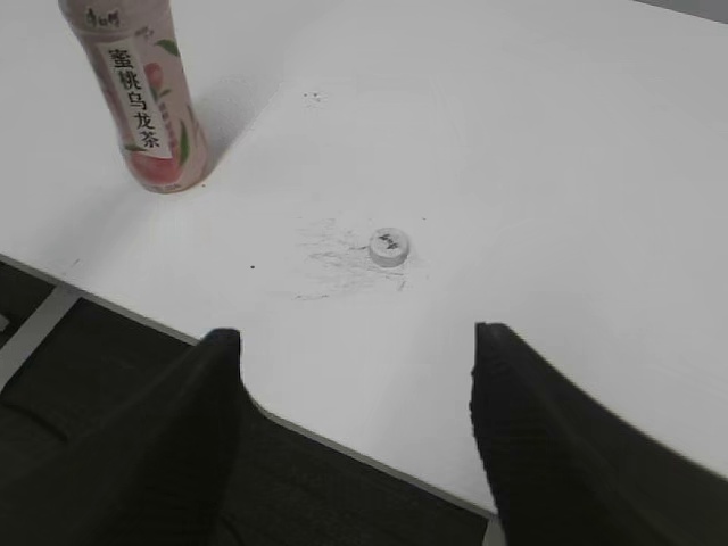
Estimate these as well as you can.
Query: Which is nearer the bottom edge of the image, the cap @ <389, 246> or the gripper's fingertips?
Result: The gripper's fingertips.
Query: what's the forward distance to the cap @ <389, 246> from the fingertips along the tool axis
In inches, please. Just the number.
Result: 10.8
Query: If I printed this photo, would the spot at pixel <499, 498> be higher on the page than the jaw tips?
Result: No.
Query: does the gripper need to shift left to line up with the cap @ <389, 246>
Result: No.
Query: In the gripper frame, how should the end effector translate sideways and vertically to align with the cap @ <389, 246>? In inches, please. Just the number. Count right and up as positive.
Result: [1.0, -3.7]
